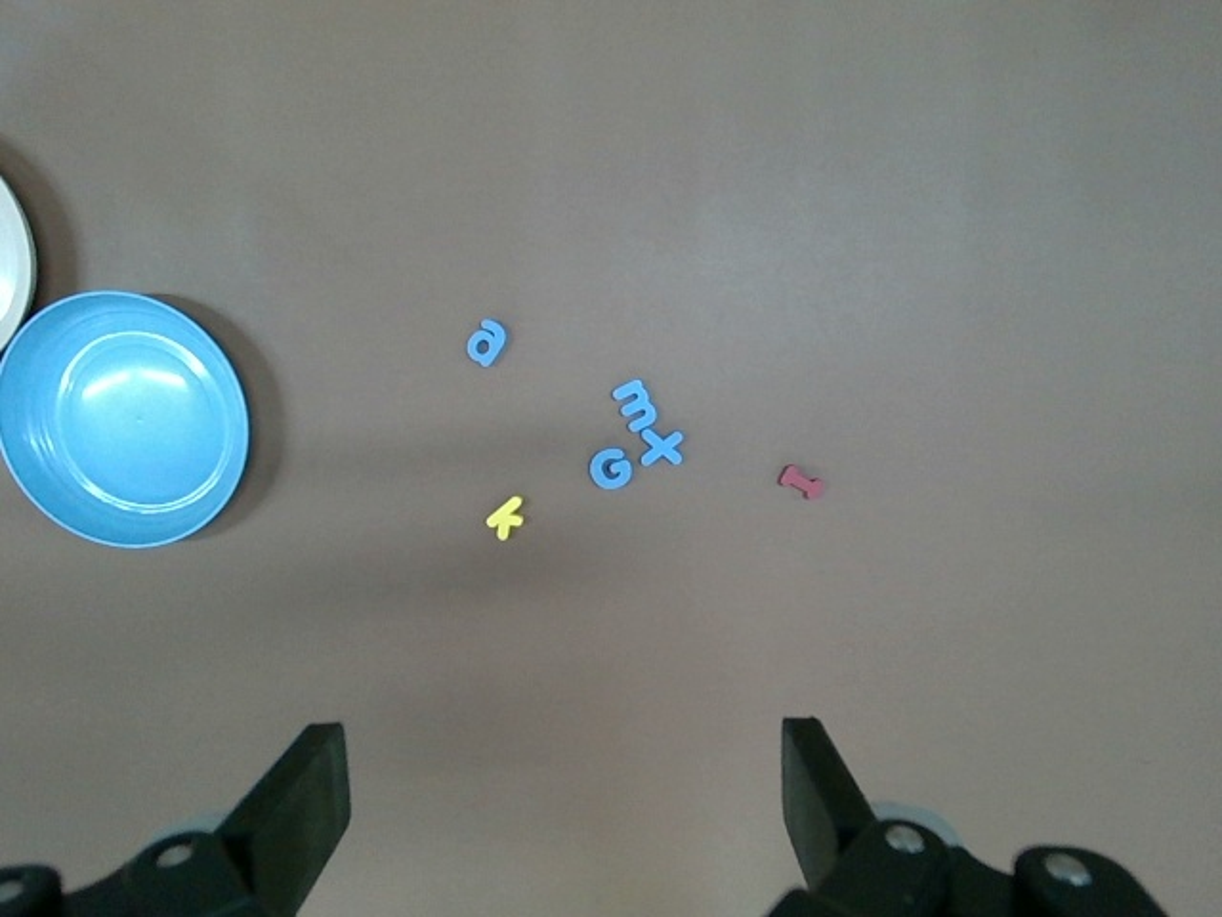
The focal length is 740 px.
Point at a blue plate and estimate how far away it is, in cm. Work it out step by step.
Location: (125, 425)
Edge pixels: (125, 293), (125, 547)
Apparent size = 547 - 293 = 254 px
Physical size: about 19.8 cm
Depth = focal length * physical size / apparent size = 740 * 19.8 / 254 = 57.7 cm
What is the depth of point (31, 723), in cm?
63.2
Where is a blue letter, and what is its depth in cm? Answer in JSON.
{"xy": [608, 467], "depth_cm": 57.8}
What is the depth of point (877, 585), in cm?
59.0
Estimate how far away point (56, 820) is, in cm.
64.6
